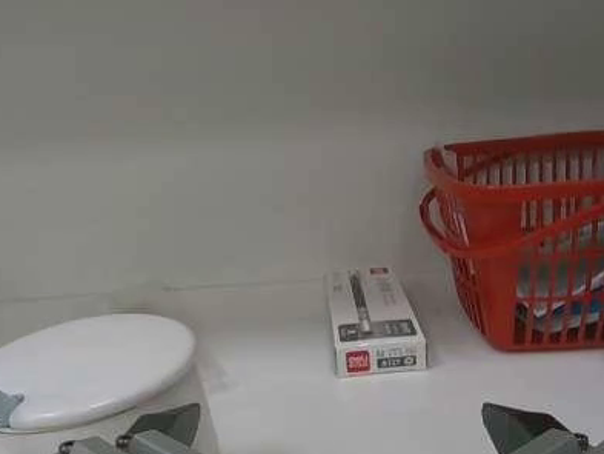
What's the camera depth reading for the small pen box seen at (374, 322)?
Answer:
~40.7 cm
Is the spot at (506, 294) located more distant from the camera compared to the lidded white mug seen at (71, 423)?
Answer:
Yes
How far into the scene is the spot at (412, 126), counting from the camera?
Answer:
~51.4 cm
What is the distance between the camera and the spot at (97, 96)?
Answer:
~52.6 cm
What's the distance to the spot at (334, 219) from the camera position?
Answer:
~54.1 cm
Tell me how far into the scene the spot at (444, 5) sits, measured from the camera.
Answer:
~48.6 cm
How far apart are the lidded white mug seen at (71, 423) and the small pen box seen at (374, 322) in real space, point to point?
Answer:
~24.9 cm
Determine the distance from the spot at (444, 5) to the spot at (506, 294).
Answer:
~24.5 cm
